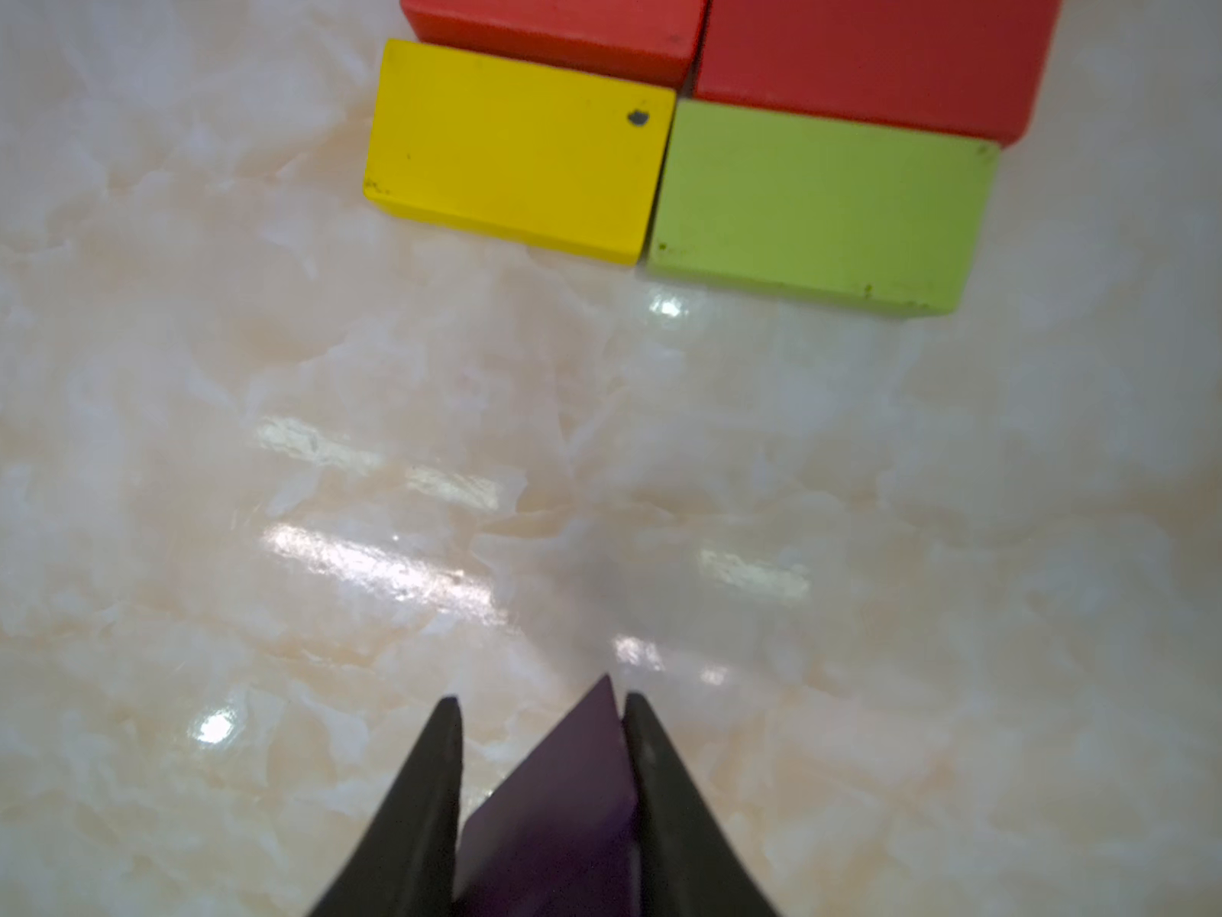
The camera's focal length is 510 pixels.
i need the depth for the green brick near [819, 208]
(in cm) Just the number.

10.2

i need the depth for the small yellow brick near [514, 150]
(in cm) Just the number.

10.6

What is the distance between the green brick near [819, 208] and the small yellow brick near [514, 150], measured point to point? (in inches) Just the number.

2.5

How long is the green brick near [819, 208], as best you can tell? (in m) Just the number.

0.062

